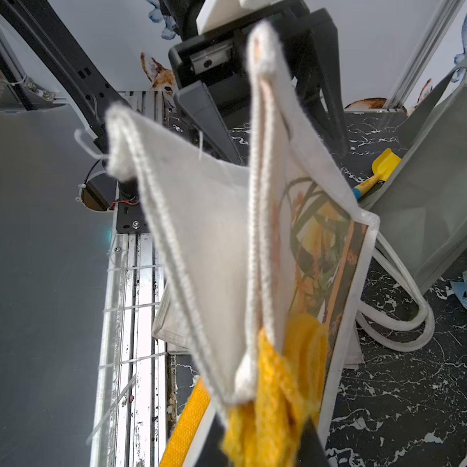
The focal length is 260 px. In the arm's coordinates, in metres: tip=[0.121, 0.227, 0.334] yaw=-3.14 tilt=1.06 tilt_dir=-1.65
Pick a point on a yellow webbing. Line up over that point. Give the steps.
Yellow webbing: pixel (275, 384)
Going straight down, the gripper lands at: (232, 414)
Error right in the image ~ -0.003 m
Error up in the image ~ -0.003 m
Image right, in the arm's axes = (cos(yaw), sin(yaw)) = (cos(-3.14), sin(-3.14)) = (-1.000, -0.002)
Image up, in the arm's axes = (-sin(yaw), cos(yaw)) = (0.002, -1.000)
Move = error right * image right + error up * image up = -0.003 * (-1.000, -0.002) + (-0.003) * (0.002, -1.000) = (0.003, 0.003) m
Goal = tip + move = (0.121, 0.227) + (0.003, 0.003) = (0.124, 0.230) m
Length of the move = sqrt(0.003**2 + 0.003**2) = 0.004 m
Lined up before moving (within 0.02 m)? 0.004 < 0.02, so yes
